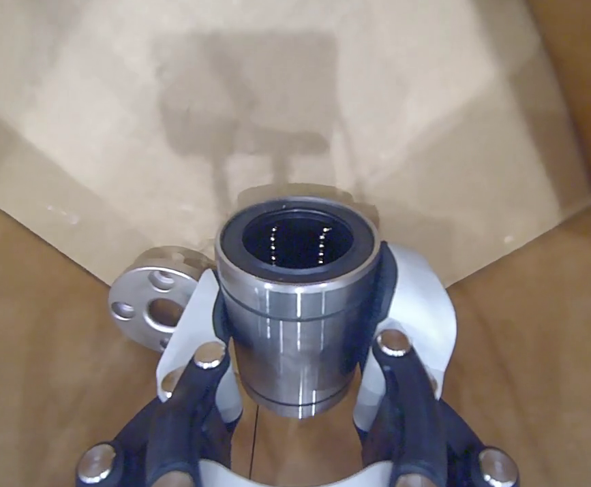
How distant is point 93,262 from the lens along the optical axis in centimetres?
16.9

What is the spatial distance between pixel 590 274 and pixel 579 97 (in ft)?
0.226

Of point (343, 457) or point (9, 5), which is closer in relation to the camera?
point (9, 5)

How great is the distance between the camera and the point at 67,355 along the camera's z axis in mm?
142

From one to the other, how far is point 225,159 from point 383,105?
0.220ft

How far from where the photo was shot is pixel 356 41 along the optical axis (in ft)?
0.387

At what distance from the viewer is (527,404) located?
107 millimetres

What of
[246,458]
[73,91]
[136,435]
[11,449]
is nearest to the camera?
[136,435]

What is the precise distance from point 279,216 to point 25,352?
119mm

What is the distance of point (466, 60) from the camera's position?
0.119m

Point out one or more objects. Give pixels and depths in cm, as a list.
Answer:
- round metal flange (146,307): 15.5 cm
- steel cylinder (296,307): 8.9 cm

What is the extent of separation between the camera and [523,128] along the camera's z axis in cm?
12.9

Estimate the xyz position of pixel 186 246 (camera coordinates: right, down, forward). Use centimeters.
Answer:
(-5.5, 0.2, 16.1)

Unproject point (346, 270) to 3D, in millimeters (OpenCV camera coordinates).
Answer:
(13, 8, 91)

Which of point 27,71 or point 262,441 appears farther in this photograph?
point 262,441

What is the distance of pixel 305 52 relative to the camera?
0.396 ft

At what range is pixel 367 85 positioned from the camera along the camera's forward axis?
0.125 metres

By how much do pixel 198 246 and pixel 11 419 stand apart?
9.9 centimetres
